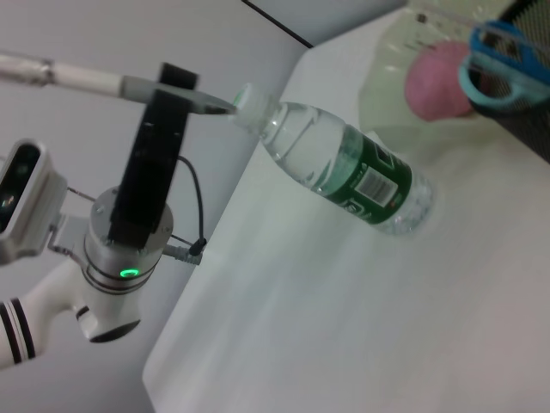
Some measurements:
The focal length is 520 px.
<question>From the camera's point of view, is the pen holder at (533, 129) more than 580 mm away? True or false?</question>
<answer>false</answer>
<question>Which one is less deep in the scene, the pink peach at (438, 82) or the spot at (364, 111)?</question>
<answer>The pink peach at (438, 82) is closer to the camera.</answer>
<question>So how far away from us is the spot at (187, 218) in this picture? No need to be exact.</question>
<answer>It's about 863 mm away.</answer>
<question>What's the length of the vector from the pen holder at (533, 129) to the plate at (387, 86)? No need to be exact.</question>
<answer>The distance is about 260 mm.</answer>
